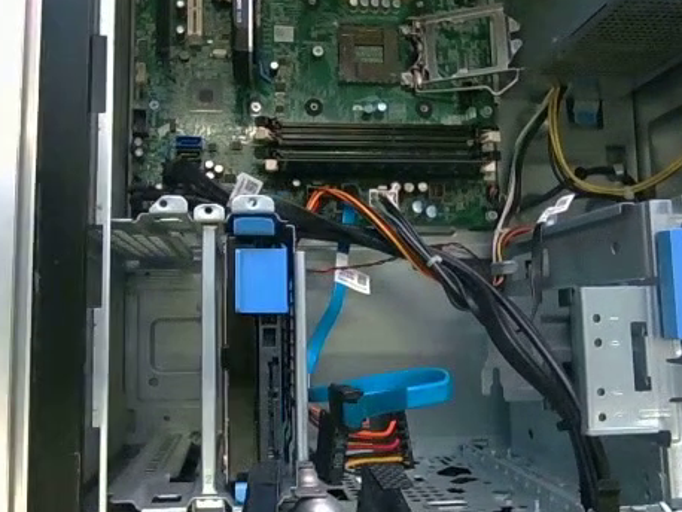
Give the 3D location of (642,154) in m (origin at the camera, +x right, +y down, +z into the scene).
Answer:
(0.213, -0.072, 0.437)

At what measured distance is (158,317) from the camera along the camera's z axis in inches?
14.88

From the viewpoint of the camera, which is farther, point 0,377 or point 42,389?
point 0,377

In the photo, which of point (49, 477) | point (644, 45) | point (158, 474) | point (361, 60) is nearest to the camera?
point (49, 477)

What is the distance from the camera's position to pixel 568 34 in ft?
1.12

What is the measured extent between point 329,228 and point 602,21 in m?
0.18

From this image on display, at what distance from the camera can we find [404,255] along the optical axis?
339 millimetres

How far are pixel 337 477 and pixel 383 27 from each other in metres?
0.31

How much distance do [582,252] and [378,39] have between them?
19.8 cm

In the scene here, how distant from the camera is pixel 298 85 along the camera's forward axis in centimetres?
39.6

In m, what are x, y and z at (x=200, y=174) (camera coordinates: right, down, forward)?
(-0.077, -0.044, 0.317)

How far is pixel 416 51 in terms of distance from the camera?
1.347 feet

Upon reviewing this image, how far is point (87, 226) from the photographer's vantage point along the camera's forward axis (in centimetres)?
21.3

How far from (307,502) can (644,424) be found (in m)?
0.14

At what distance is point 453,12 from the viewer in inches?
15.90

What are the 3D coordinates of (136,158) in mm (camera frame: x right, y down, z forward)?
(-132, -63, 371)

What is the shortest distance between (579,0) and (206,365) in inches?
10.78

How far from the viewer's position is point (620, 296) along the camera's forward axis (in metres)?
0.26

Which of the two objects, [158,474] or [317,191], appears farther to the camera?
[317,191]

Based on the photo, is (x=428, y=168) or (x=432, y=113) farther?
(x=432, y=113)

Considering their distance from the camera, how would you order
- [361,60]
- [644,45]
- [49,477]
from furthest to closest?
[361,60], [644,45], [49,477]

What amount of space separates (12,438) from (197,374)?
12.5 centimetres

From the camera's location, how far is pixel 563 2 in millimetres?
345
